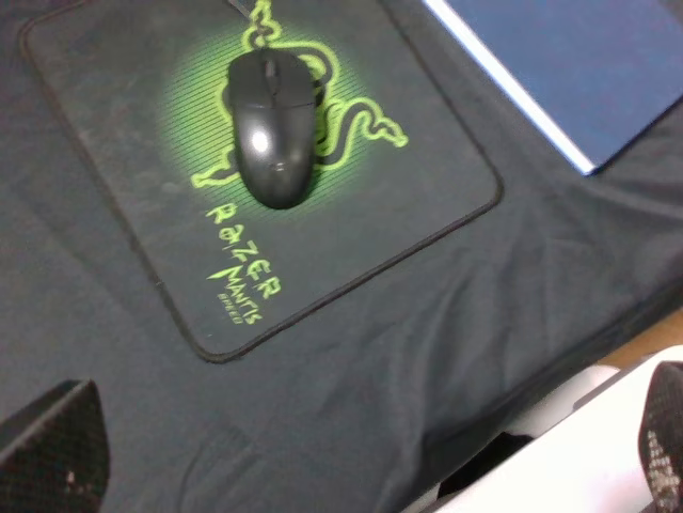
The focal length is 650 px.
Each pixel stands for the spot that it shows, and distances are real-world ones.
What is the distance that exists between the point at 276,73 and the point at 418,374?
218 millimetres

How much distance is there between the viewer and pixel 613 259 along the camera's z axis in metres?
0.469

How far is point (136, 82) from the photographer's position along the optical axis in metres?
0.441

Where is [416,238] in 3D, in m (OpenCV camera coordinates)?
(0.048, -0.014, 0.448)

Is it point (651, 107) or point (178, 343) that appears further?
point (651, 107)

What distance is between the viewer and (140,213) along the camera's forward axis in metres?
0.421

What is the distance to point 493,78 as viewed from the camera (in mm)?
489

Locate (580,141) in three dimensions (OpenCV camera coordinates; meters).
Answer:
(0.173, -0.087, 0.483)

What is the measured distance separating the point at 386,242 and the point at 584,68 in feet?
0.690

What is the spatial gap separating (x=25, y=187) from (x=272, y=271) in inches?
6.47

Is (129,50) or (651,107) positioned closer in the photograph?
(129,50)

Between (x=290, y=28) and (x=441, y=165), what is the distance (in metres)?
0.146

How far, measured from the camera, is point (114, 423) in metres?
0.388

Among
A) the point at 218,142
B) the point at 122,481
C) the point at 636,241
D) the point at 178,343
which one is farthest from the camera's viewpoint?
the point at 636,241

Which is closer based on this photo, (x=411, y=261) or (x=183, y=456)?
(x=183, y=456)

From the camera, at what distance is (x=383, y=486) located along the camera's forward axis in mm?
405

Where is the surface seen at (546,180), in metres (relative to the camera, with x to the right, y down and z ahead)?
(0.146, -0.058, 0.476)

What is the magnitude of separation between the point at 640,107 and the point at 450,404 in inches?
10.70

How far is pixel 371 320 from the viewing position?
1.411ft

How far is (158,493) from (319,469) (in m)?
0.095

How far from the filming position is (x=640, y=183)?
1.600ft

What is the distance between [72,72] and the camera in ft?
1.432

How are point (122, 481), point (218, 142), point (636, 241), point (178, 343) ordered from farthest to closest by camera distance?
point (636, 241) → point (218, 142) → point (178, 343) → point (122, 481)
